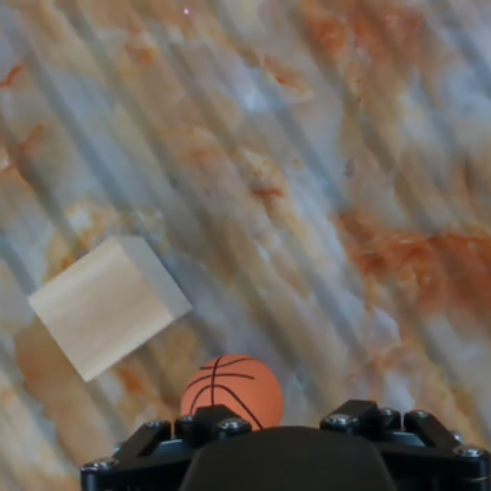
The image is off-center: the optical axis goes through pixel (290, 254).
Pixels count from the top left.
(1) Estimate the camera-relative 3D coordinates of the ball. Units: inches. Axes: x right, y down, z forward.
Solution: (-1.2, 2.9, 13.8)
